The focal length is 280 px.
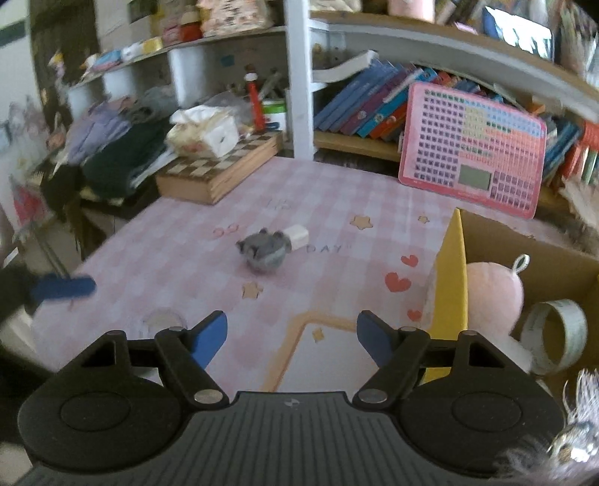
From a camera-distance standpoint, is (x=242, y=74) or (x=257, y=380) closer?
(x=257, y=380)

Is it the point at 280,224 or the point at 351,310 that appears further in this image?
the point at 280,224

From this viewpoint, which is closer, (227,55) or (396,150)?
(396,150)

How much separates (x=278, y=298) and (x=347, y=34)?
732mm

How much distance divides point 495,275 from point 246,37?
36.46 inches

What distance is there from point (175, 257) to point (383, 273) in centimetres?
28.8

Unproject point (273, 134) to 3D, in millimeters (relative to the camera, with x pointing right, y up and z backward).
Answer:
(-38, 270, -620)

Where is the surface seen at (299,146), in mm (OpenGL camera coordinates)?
(23, 228, -594)

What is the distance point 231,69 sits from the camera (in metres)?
0.809

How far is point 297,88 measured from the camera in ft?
1.657

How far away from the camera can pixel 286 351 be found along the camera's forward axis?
26.8 centimetres

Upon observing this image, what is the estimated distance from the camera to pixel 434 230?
1.325ft

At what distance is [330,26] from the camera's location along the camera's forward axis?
19.40 inches

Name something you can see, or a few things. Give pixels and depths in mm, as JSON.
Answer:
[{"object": "pink plush", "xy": [494, 295], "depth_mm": 182}, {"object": "yellow cardboard box", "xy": [451, 277], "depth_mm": 202}, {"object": "small grey plush toy", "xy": [264, 251], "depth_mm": 315}, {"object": "little white block", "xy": [298, 236], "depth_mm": 369}]

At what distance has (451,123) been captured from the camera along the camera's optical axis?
1.438 feet

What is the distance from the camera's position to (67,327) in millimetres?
283

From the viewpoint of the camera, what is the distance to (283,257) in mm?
333

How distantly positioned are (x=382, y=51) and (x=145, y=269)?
2.461 feet
